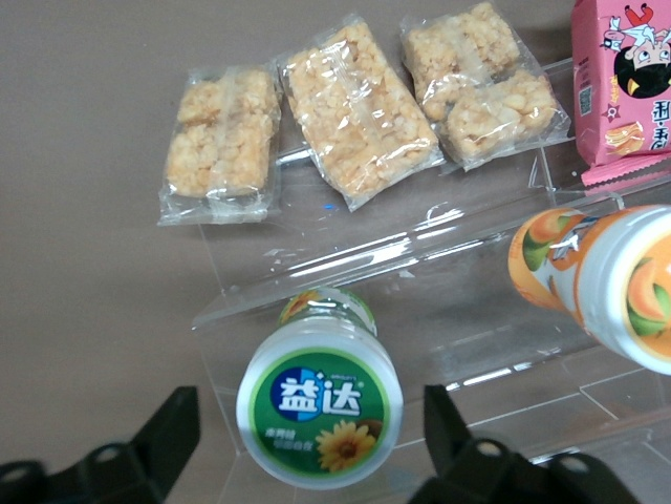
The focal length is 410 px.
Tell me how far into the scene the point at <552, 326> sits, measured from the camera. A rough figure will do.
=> approx. 0.30 meters
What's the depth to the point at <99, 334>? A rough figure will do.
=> approx. 0.30 meters
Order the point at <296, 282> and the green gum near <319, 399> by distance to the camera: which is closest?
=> the green gum near <319, 399>
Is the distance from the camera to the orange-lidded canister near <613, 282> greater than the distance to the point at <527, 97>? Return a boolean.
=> false
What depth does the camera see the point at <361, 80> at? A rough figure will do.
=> approx. 0.25 meters
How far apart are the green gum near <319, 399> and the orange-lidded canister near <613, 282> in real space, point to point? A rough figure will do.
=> approx. 0.10 meters
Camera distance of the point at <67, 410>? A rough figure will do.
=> approx. 0.31 meters
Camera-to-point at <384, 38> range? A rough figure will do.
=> approx. 0.28 meters
